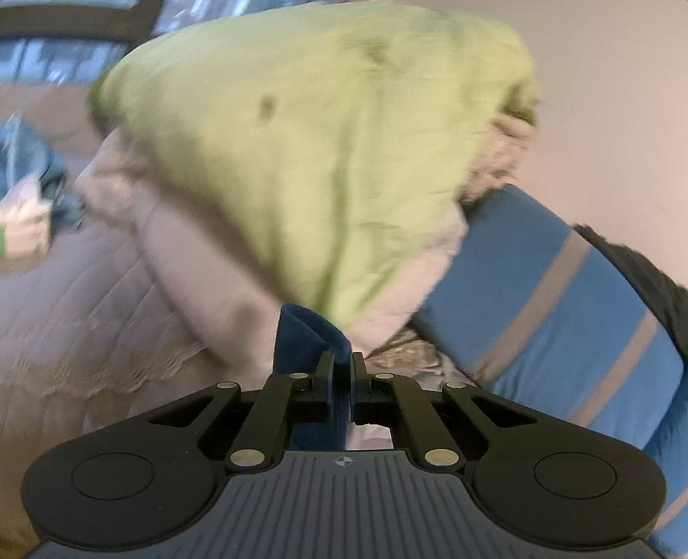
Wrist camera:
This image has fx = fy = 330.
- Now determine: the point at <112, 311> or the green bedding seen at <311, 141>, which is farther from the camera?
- the point at <112, 311>
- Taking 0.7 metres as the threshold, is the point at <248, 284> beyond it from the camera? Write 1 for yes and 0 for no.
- 0
